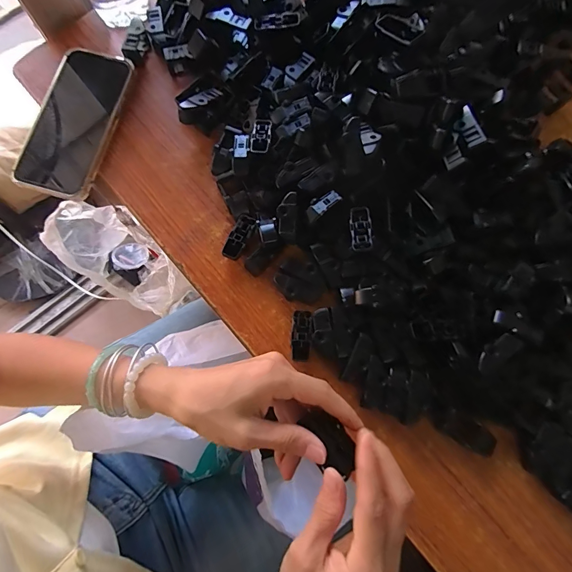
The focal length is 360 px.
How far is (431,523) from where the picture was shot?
1.003 ft

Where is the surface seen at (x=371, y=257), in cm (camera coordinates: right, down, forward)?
(8.0, -2.7, 34.7)

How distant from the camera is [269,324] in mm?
344

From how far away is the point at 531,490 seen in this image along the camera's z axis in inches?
12.23

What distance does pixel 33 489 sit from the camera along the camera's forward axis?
0.309m

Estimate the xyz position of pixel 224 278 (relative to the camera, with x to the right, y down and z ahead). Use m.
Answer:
(-0.060, -0.008, 0.356)

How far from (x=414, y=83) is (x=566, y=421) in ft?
1.074

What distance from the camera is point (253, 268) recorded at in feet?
1.153

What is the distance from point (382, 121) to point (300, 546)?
0.353m

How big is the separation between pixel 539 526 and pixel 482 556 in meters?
0.054

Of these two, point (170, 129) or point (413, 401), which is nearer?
point (413, 401)

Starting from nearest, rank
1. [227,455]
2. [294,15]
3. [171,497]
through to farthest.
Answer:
[294,15] < [171,497] < [227,455]

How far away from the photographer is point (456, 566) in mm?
297

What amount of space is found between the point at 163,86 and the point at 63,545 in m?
0.456

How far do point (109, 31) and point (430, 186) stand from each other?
41.2 centimetres

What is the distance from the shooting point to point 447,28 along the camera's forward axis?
383 millimetres

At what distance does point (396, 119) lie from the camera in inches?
13.69

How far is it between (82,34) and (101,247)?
1.618ft

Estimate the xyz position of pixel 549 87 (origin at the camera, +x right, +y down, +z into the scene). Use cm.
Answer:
(28.4, -21.4, 40.4)

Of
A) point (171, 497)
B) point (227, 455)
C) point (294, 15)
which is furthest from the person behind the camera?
point (227, 455)

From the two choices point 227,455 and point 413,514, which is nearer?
point 413,514

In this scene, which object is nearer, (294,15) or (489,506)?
(489,506)

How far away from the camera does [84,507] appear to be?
323mm
